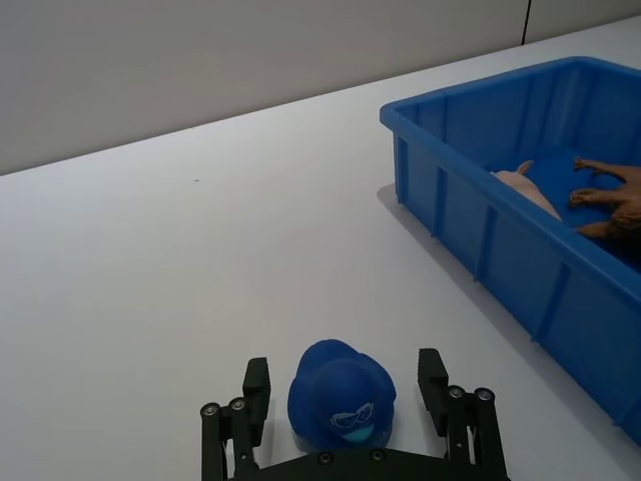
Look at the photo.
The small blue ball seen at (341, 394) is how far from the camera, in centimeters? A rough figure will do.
14 centimetres

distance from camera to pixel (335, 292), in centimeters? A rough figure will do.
23 centimetres

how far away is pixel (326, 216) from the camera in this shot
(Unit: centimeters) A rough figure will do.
29 centimetres

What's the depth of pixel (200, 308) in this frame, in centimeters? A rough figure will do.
23 centimetres

